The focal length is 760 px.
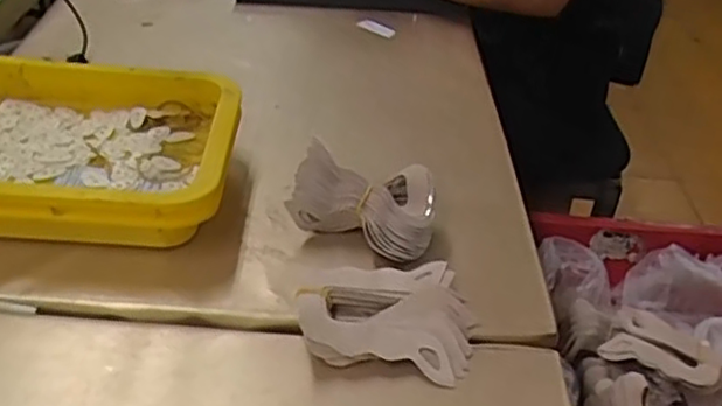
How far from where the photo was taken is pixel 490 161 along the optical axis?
2.352 ft

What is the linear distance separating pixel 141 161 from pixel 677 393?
23.75 inches

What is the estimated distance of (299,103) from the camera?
0.784 m

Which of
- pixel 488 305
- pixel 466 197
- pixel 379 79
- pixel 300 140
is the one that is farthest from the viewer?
pixel 379 79

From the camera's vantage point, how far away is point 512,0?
1011mm

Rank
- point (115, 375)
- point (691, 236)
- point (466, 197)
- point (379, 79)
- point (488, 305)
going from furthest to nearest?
point (691, 236) > point (379, 79) > point (466, 197) > point (488, 305) > point (115, 375)

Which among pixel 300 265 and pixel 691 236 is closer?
pixel 300 265

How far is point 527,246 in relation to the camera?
0.628 meters

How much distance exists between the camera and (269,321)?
0.542 metres

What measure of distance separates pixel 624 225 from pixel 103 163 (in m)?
0.635

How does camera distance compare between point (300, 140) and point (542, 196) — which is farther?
point (542, 196)

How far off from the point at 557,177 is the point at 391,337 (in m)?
0.713

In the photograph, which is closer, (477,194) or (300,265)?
(300,265)

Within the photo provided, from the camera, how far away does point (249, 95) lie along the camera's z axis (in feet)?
2.616

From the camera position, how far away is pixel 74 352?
503 millimetres

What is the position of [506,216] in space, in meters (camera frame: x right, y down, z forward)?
(0.128, 0.012, 0.666)

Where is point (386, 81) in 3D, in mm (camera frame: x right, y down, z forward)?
(27, -133, 826)

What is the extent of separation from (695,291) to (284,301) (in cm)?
61.9

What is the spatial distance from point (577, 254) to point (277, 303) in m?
0.491

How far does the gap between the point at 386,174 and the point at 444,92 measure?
0.508 ft

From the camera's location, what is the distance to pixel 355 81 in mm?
823

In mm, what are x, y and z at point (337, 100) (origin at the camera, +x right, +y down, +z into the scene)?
(-25, -106, 785)

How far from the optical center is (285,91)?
800 mm
